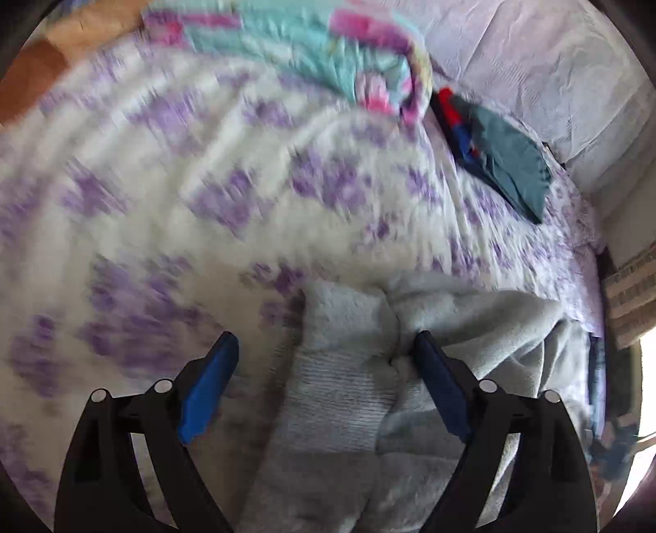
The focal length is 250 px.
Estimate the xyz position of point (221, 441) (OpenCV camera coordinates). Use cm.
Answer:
(-4.9, 8.0, 8.9)

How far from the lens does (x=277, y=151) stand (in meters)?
0.173

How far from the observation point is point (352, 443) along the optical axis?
0.087 metres

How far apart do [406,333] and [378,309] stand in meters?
0.019

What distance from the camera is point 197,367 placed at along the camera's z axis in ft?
0.264

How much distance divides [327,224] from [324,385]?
0.335 ft

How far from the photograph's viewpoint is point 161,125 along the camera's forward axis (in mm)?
140

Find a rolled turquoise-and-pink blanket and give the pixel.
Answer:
(320, 45)

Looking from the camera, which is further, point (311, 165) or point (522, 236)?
point (522, 236)

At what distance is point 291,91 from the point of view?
8.53 inches

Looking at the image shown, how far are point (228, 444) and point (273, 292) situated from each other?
0.083 metres

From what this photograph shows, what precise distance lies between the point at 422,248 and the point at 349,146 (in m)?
0.110

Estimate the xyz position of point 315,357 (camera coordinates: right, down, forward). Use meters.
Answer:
(-0.004, 0.037, 0.102)

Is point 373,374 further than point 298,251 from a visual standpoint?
No

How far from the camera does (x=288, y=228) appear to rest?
0.498 feet

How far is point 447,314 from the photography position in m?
0.123

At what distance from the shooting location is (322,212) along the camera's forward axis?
16.6 centimetres

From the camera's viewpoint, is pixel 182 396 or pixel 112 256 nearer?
pixel 182 396
